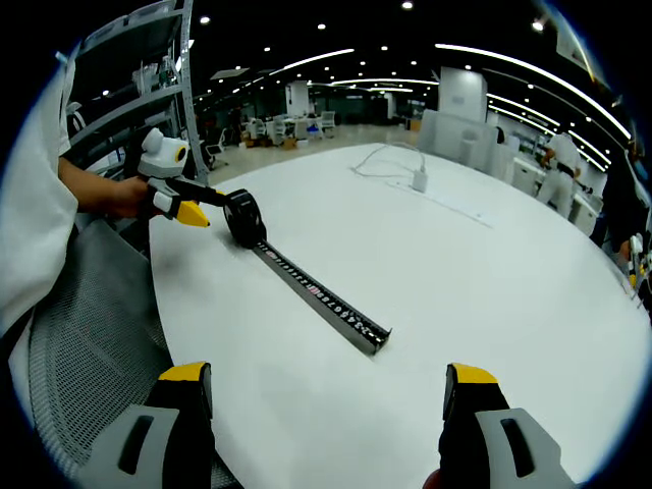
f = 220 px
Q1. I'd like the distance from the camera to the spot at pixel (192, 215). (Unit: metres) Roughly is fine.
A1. 0.2 m

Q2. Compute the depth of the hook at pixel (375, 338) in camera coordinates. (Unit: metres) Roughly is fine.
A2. 0.2 m

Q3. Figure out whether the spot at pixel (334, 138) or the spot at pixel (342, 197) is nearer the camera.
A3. the spot at pixel (342, 197)

